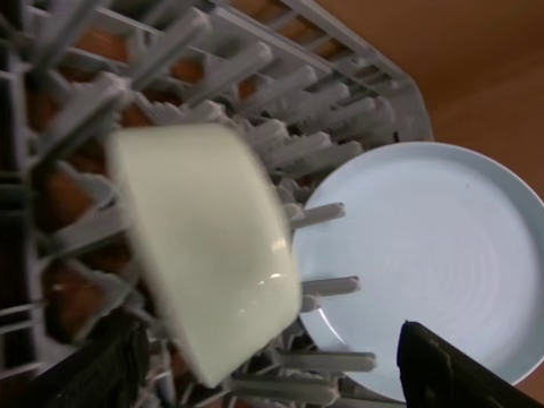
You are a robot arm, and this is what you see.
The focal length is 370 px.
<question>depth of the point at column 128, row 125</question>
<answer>23.5 cm</answer>
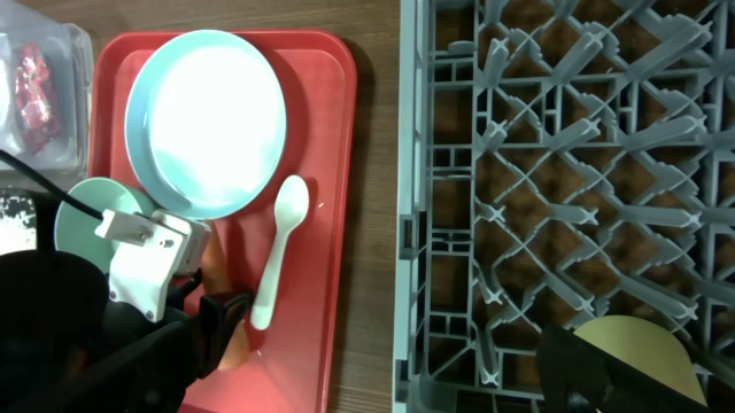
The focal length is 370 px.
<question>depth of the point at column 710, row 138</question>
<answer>26.3 cm</answer>
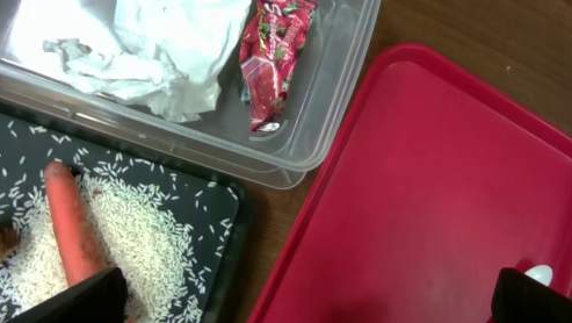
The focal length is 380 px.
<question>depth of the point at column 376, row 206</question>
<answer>35.5 cm</answer>
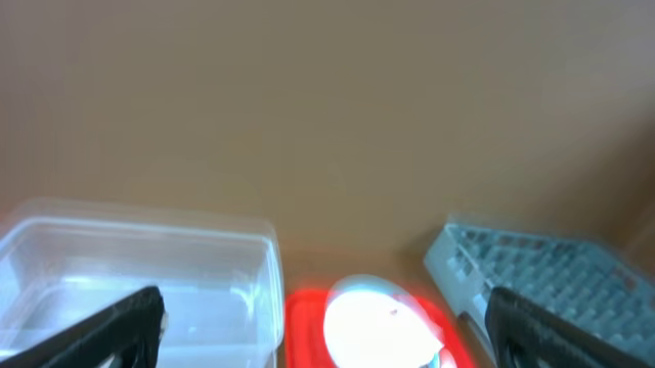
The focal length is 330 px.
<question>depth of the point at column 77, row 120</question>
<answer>47.2 cm</answer>
